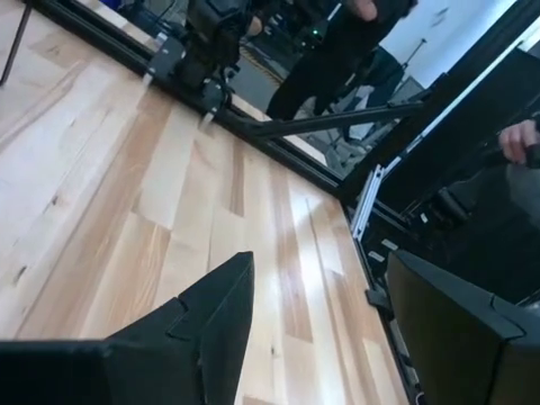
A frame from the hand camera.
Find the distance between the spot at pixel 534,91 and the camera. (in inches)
approximately 91.2 inches
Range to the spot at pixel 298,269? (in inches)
approximately 18.9 inches
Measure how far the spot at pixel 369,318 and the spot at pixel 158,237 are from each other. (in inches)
approximately 12.2 inches
